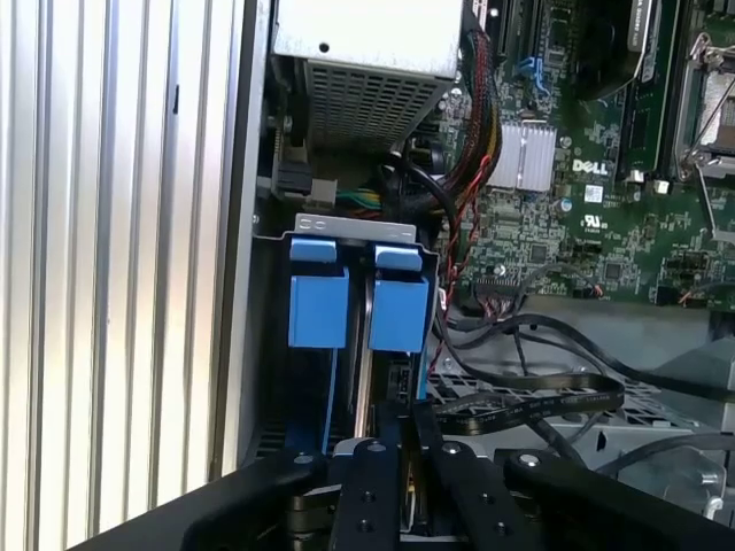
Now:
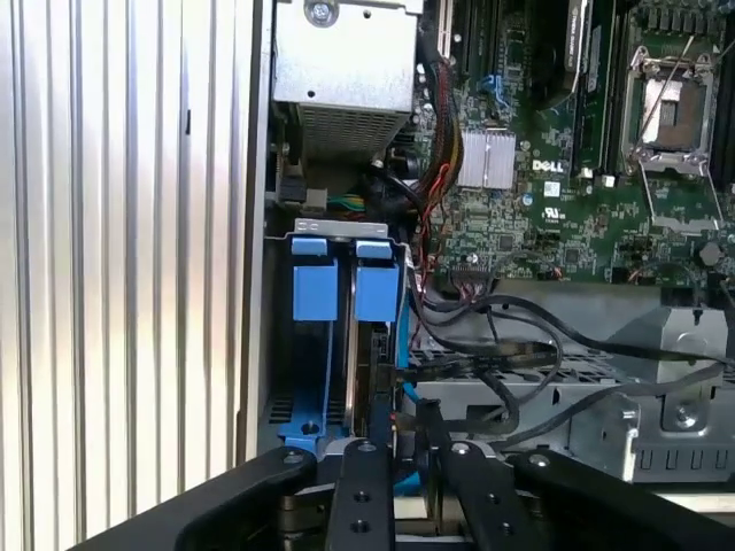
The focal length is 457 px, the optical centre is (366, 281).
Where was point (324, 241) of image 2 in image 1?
[333, 245]
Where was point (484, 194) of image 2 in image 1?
[515, 196]
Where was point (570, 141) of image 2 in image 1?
[616, 140]
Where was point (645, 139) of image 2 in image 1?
[703, 140]
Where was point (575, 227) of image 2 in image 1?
[618, 239]
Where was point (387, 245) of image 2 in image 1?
[415, 252]
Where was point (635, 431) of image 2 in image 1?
[718, 500]
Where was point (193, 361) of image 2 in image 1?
[171, 376]
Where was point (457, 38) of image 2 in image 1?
[494, 13]
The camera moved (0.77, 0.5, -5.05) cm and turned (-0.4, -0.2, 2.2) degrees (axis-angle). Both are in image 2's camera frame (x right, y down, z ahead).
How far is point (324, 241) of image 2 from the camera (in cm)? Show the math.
Same point in image 1: (333, 245)
Lens distortion: small
With the camera's turn undone = (333, 245) rotated by (0.4, 0.2, -2.2) degrees = (333, 243)
Parallax in x = 333 - 324 = 9 px, too small to triangulate
Depth ≈ 21.2 cm
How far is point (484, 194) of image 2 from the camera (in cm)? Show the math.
Same point in image 1: (515, 196)
Lens distortion: small
With the camera's turn undone = (515, 196) rotated by (0.4, 0.2, -2.2) degrees = (514, 187)
Parallax in x = 514 - 484 = 30 px
Pixels from centre = 514 - 366 = 148 px
Depth = (focal length × move right - pixels from centre × move ahead) / parallax = (457 × 0.77 - 148 × (-5.05)) / 30 = (351.89 - (-747.4)) / 30 = 1099.29 / 30 = 36.6 cm
